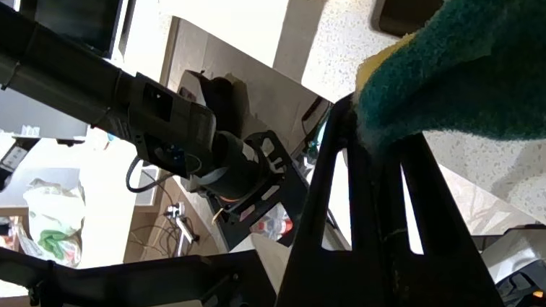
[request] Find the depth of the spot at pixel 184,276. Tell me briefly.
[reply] Measured from the camera, the spot at pixel 184,276 is 0.334 m away.
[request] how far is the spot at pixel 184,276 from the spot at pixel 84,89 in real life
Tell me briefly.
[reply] Going straight from the spot at pixel 84,89 to the spot at pixel 184,276 covers 0.296 m.
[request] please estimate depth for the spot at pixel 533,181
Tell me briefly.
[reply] The distance from the camera to the spot at pixel 533,181 is 0.352 m.
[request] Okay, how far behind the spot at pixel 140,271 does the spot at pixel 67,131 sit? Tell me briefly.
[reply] Depth-wise, the spot at pixel 67,131 exceeds the spot at pixel 140,271 by 1.563 m.
